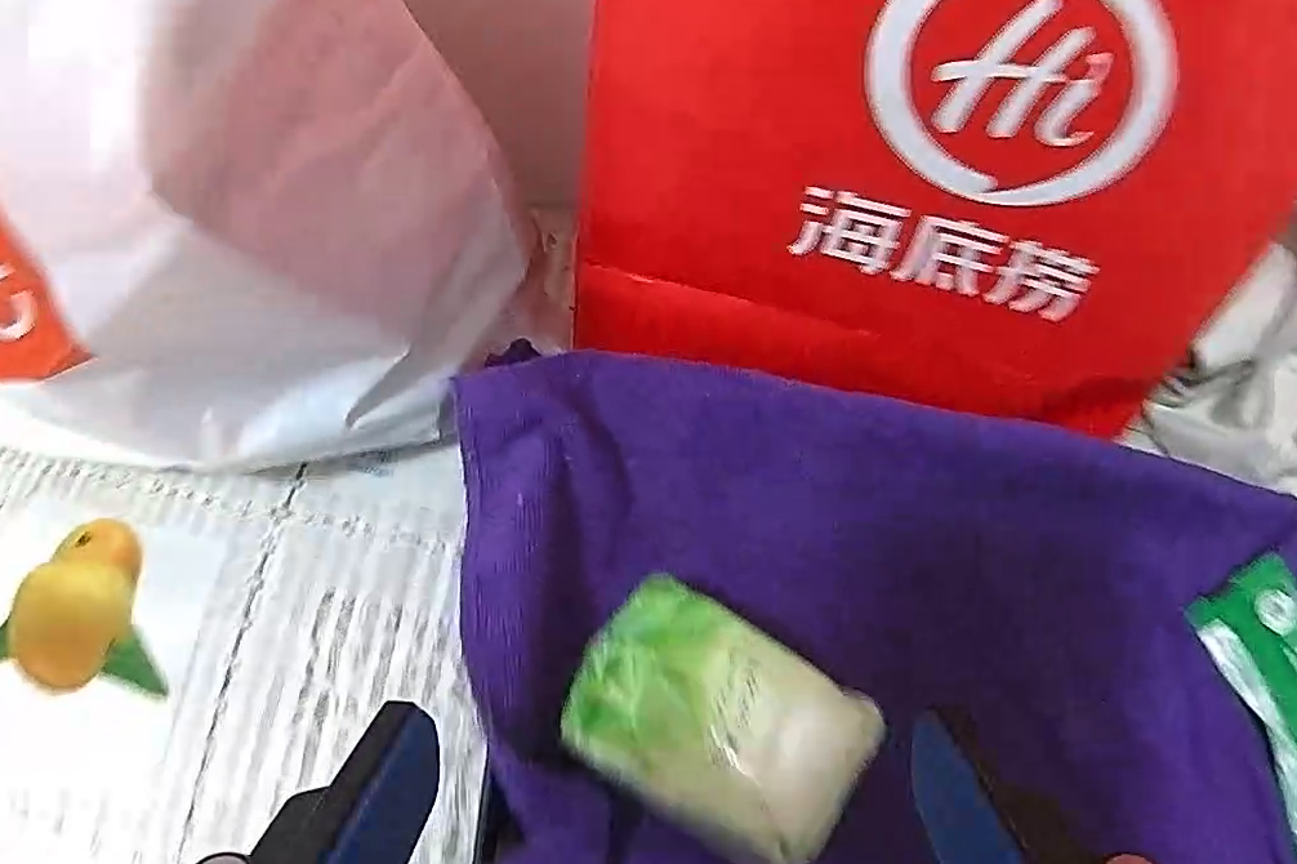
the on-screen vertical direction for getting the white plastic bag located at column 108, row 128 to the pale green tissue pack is down
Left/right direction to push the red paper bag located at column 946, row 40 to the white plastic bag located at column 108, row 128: left.
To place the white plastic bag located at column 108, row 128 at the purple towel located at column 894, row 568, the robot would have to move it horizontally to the right in the image.
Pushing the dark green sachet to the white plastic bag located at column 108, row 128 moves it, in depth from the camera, closer
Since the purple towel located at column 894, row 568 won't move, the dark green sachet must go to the left in the image to meet it.
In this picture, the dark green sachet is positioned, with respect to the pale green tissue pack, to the right.
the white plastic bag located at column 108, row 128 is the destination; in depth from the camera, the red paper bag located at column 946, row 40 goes closer
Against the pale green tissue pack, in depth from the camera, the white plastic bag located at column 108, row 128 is closer.
